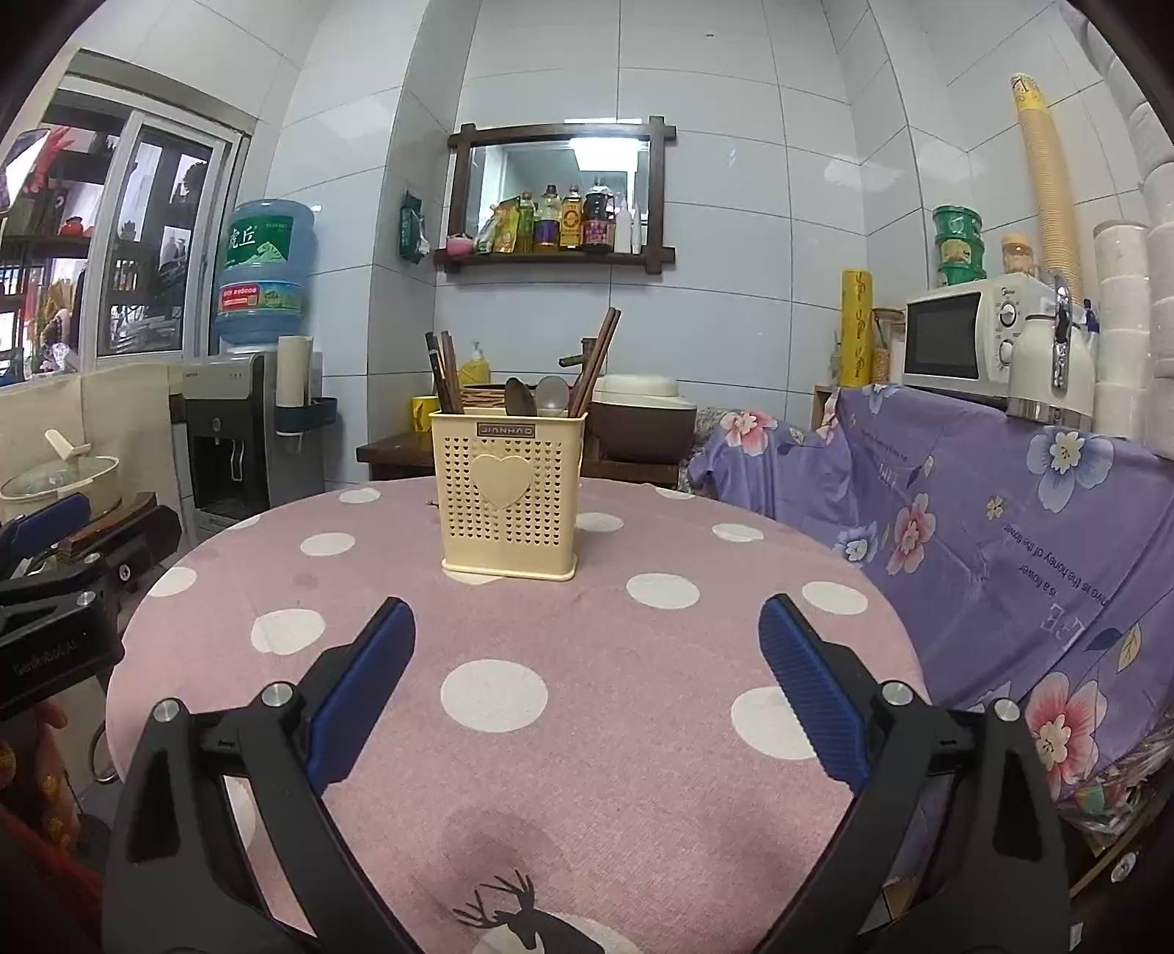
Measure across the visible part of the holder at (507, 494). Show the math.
Physical span ≈ 13.3 cm
Opposite edges: (437, 488), (577, 497)
Apparent span = √((577 - 437)² + (497 - 488)²) = 140 px
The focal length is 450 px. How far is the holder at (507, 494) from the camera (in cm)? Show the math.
Distance from the camera = focal length × physical span / apparent span = 450 × 13.3 / 140 = 42.8 cm
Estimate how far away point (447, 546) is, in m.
0.427
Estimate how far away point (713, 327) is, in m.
1.336
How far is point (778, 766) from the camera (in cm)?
19.5
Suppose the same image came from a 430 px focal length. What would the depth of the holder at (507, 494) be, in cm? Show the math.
Distance from the camera = focal length × physical span / apparent span = 430 × 13.3 / 140 = 40.9 cm
